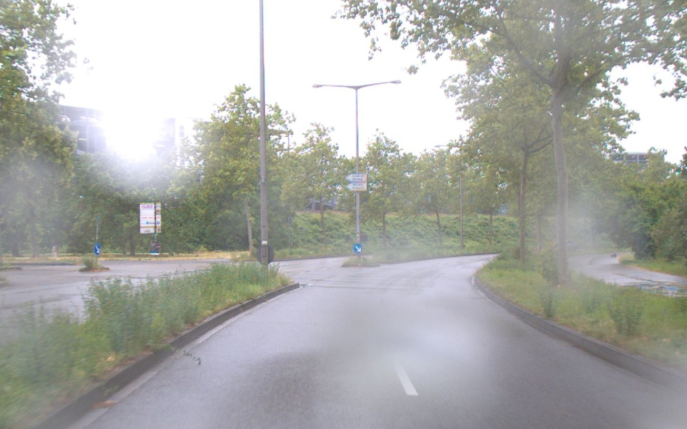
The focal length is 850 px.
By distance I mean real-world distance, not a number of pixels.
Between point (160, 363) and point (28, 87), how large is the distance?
17.4 meters

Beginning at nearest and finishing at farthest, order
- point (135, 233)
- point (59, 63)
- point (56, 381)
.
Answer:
point (56, 381) < point (59, 63) < point (135, 233)

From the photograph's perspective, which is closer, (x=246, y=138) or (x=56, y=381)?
(x=56, y=381)

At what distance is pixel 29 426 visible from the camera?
20.1 feet

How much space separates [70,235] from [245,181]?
2522 centimetres

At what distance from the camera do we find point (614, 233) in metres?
50.2

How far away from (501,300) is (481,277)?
10.2 meters

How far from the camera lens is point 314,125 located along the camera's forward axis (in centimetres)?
7537

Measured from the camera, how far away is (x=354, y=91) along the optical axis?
4978 centimetres

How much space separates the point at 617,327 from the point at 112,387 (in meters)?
9.11

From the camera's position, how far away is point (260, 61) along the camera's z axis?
27506 mm

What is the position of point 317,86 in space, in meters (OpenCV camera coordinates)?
(-1.53, -7.18, 50.29)

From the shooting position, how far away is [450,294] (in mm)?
26849

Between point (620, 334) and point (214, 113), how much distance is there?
4657 cm

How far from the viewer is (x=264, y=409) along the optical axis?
26.0ft

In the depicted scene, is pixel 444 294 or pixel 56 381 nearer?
pixel 56 381

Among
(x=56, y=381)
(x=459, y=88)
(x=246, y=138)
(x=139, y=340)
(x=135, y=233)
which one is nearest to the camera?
(x=56, y=381)

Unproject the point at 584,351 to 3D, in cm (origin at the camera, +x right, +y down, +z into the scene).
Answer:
(366, 200, 1306)

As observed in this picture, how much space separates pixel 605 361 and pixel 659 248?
35.7m

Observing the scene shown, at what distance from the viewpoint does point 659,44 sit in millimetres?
22559

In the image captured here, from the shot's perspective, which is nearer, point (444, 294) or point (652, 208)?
point (444, 294)

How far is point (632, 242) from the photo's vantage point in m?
50.9

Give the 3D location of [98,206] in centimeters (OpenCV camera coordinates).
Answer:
(-1867, -55, 6404)
